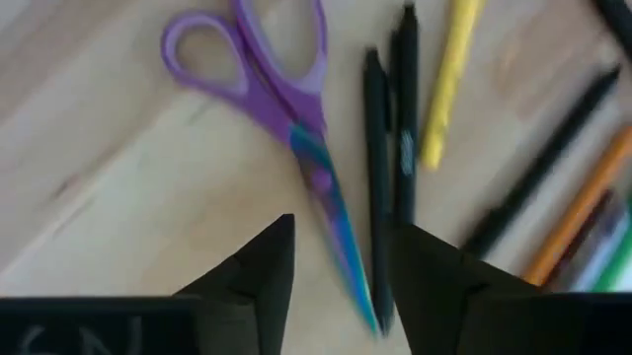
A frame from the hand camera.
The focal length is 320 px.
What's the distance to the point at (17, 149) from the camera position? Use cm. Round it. 14 centimeters
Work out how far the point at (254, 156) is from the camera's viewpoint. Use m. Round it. 0.15 meters
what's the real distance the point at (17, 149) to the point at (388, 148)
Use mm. 172 millimeters
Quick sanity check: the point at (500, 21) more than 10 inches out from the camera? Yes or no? No
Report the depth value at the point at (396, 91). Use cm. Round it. 16 centimeters
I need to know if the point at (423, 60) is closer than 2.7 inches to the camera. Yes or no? No
